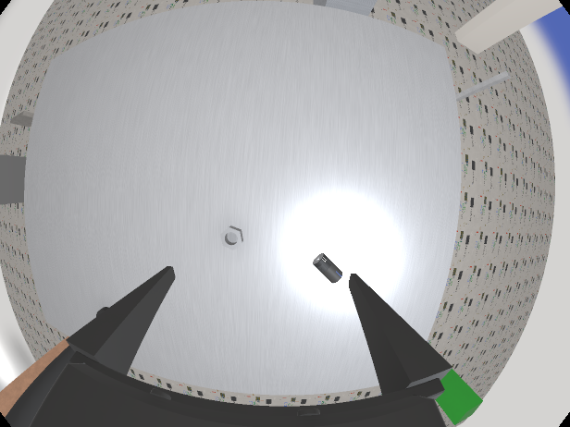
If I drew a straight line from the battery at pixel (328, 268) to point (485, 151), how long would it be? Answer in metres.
~2.113 m
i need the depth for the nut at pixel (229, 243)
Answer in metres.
~0.338 m
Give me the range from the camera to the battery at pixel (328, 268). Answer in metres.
~0.333 m
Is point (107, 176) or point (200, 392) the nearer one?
point (107, 176)
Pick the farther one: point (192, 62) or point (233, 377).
point (233, 377)
